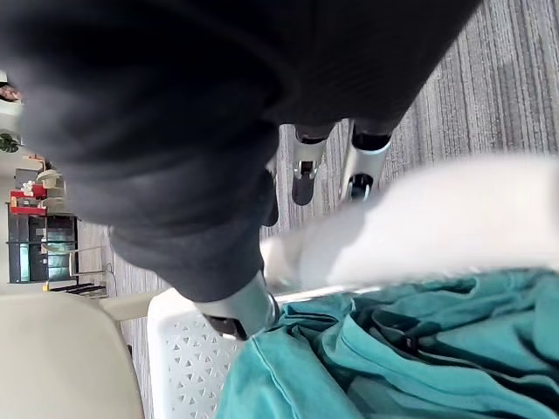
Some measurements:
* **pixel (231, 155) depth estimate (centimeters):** 5.3
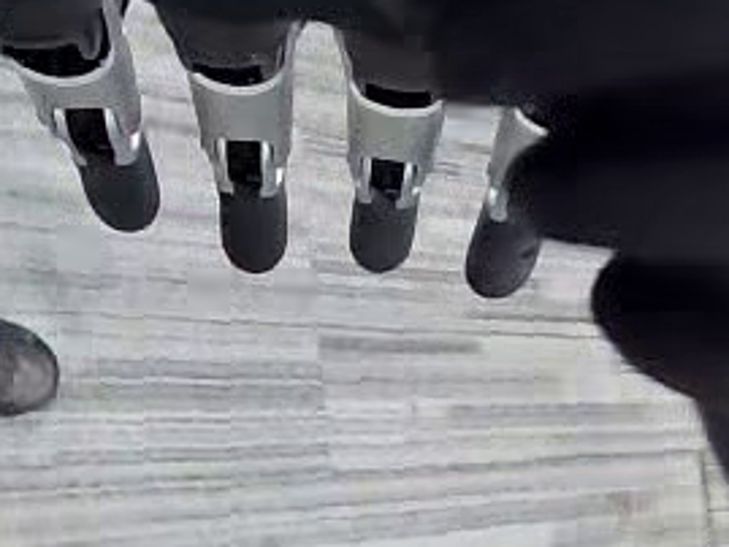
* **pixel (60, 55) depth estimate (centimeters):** 14.2
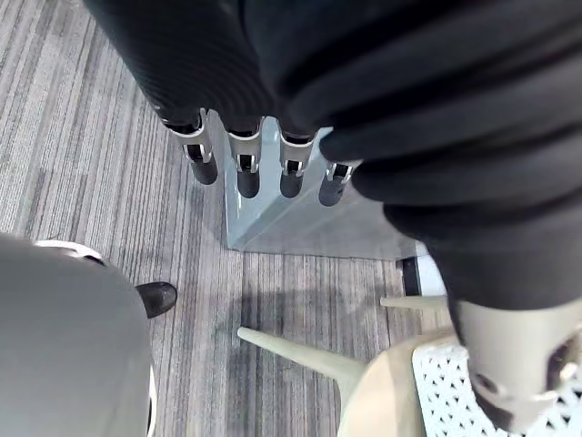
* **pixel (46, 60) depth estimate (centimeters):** 55.2
